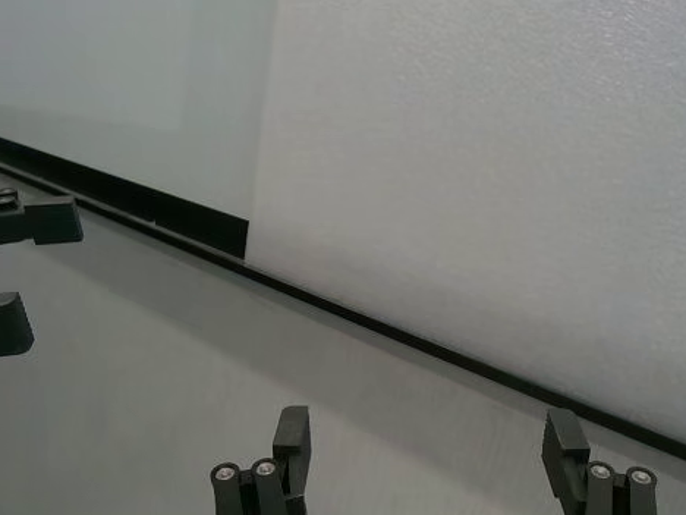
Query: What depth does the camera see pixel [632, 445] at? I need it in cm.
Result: Looks like 42.5 centimetres.
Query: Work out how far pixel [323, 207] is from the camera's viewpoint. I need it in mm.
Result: That's 574 millimetres.
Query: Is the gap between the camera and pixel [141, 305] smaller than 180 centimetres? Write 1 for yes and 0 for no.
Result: 1
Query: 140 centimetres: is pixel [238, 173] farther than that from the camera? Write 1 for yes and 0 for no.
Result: 0
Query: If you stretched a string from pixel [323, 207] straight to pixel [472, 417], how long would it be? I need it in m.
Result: That's roughly 0.244 metres.
